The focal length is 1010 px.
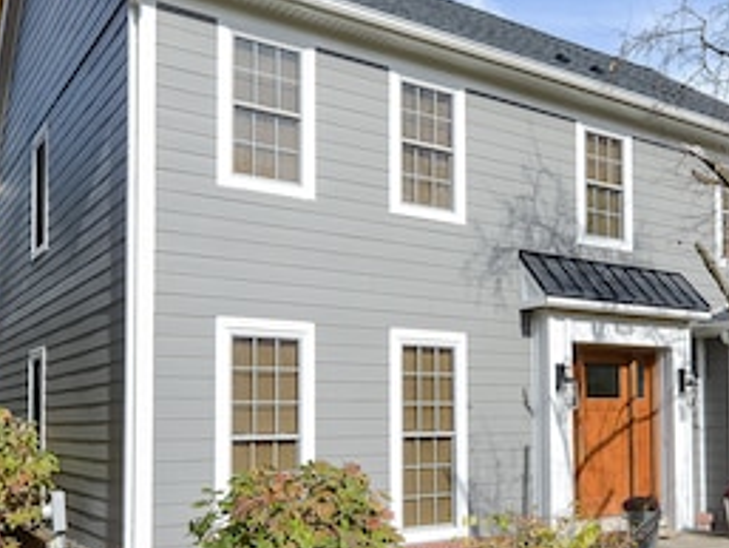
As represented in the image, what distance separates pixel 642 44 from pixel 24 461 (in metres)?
6.51

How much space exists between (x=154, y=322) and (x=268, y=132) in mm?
1947

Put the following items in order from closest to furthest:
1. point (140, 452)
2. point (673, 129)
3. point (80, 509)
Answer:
point (140, 452)
point (80, 509)
point (673, 129)

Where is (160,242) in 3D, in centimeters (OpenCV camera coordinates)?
(-157, -24, 833)

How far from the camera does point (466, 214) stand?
33.0 ft

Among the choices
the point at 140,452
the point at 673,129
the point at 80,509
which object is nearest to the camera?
the point at 140,452

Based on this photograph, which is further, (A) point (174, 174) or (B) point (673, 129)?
(B) point (673, 129)

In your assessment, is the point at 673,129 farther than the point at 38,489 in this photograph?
Yes

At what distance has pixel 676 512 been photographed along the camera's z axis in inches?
437

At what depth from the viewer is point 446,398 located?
9658mm

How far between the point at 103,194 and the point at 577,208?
4880 mm

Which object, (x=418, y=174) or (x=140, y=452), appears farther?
(x=418, y=174)

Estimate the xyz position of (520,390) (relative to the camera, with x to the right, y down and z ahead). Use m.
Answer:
(1.61, 1.19, 10.19)

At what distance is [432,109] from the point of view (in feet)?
32.6

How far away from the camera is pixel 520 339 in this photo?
10.2m

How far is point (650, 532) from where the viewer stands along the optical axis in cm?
990

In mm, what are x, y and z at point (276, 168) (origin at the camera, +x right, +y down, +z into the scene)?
(-726, -911, 8990)

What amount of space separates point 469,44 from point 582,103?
1.90m

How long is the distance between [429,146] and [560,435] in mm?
3210

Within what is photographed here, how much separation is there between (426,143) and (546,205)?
167 centimetres

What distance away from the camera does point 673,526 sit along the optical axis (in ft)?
36.4

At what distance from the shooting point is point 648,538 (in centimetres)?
987

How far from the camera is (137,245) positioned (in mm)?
8257
